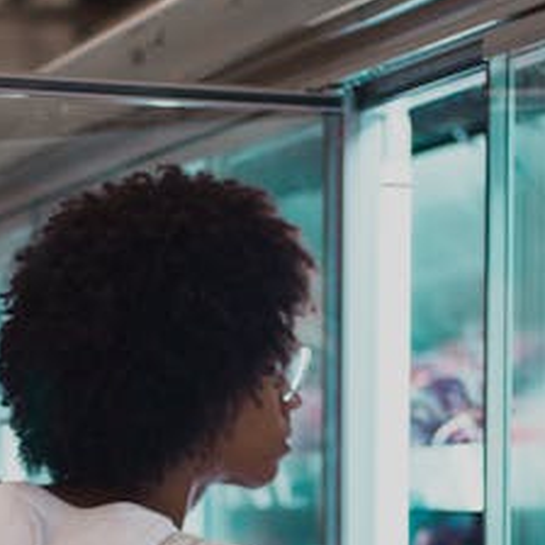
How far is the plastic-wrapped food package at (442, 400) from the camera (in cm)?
367.6
